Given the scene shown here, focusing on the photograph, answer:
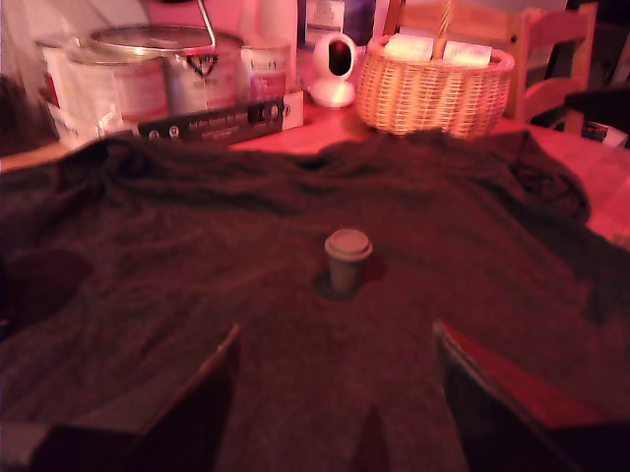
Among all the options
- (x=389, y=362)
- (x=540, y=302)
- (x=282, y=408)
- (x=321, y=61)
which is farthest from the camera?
(x=321, y=61)

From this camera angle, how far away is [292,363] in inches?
10.96

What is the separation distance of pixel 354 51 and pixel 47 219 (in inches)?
22.57

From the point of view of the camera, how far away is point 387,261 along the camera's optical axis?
37.9cm

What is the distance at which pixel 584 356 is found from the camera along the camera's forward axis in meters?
0.297

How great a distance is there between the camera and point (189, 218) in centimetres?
42.5

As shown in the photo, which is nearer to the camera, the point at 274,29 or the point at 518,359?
the point at 518,359

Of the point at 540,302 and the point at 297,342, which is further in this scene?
the point at 540,302

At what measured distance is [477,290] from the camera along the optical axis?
35.1 centimetres

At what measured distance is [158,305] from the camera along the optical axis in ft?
1.034

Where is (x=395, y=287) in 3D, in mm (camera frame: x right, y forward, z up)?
(61, 350, -37)

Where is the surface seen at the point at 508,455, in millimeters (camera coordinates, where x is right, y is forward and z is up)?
(36, 85, -41)

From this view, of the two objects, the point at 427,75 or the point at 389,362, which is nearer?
the point at 389,362

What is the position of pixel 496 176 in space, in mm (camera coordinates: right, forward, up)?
(176, 440, 63)

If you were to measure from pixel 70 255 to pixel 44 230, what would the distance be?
0.047 meters

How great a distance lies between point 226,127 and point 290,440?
1.490 feet

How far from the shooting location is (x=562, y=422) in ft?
0.244

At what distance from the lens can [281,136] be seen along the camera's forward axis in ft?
2.143

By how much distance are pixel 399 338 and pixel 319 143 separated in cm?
39.7

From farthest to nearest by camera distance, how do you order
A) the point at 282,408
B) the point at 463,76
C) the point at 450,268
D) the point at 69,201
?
the point at 463,76 > the point at 69,201 > the point at 450,268 > the point at 282,408

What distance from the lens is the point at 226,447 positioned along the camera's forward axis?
229mm

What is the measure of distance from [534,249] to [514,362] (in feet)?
0.450

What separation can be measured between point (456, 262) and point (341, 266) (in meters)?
0.112
